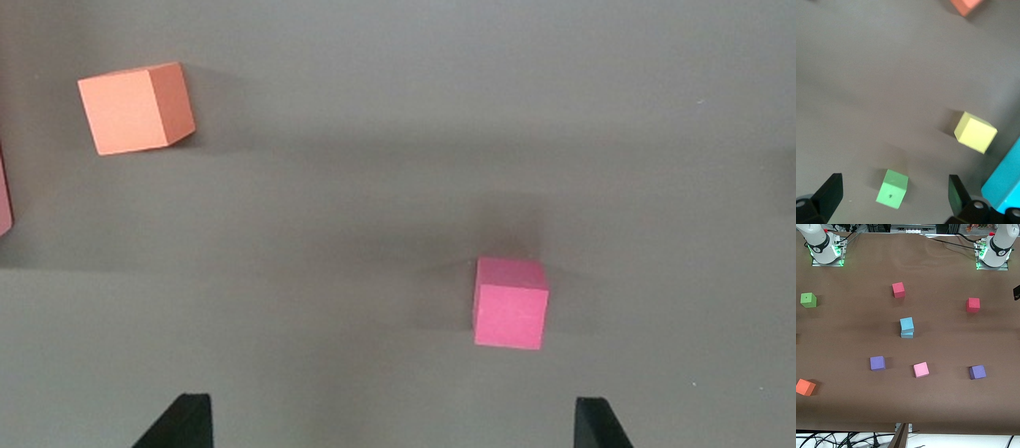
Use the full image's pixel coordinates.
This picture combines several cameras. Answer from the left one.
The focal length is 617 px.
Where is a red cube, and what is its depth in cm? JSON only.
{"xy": [509, 304], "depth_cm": 52.8}
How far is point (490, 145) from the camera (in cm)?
55.1
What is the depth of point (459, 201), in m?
0.568
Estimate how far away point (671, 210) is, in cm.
56.5
